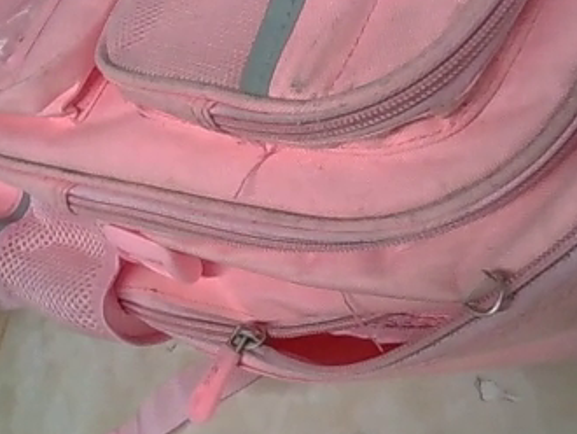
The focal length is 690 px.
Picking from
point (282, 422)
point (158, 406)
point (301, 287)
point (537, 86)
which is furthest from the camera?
point (158, 406)

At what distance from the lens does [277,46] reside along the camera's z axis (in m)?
0.189

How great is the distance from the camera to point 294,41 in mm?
187

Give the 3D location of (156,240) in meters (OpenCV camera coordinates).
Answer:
(-0.046, 0.009, 0.248)

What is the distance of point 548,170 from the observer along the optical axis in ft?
0.572

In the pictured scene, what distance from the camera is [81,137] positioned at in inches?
10.65

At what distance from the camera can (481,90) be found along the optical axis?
178mm

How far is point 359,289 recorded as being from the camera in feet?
0.667

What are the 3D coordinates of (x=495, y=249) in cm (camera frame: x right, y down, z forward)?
(5.5, 0.9, 17.8)

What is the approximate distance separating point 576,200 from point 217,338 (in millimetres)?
150

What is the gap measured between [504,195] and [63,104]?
0.577 ft

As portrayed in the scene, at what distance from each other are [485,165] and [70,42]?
17.1 cm

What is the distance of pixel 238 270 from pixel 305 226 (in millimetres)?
56

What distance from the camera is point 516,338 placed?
0.190 metres

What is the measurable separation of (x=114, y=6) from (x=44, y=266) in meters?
0.115

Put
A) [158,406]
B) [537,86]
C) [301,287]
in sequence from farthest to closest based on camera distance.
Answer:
[158,406] > [301,287] > [537,86]

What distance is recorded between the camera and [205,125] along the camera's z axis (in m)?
0.204

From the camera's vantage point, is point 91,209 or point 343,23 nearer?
point 343,23

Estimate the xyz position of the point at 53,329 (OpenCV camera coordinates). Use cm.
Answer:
(-14.0, 6.8, 41.8)

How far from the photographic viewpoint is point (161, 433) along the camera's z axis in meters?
0.318

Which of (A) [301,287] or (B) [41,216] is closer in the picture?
(A) [301,287]

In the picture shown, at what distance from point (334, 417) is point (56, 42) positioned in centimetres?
18.1

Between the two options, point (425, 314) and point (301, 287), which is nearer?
point (425, 314)
